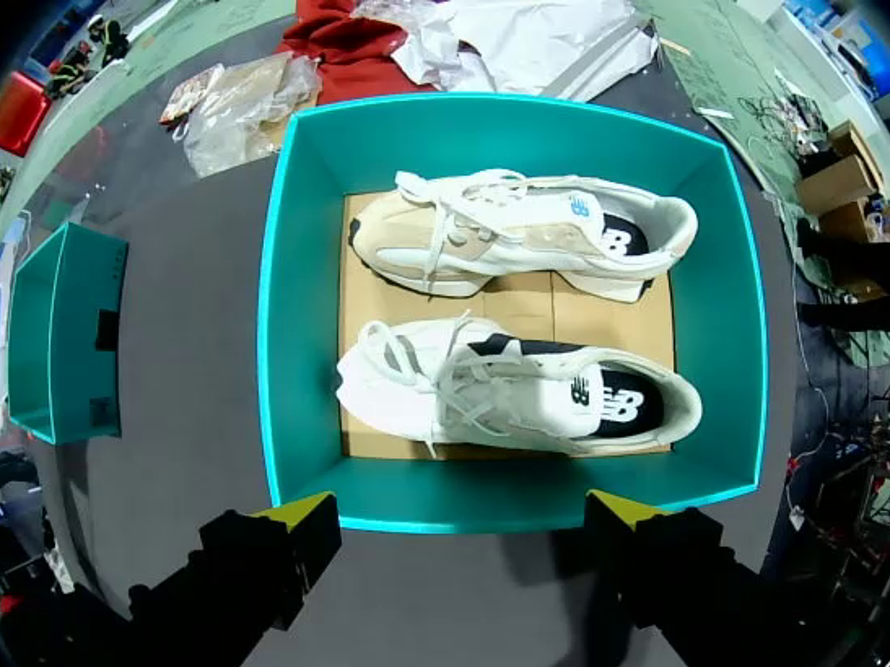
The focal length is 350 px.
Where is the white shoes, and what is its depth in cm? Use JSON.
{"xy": [519, 389], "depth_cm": 23.1}
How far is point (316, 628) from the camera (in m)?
0.339
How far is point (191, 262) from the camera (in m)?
0.329
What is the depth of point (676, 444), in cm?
31.5
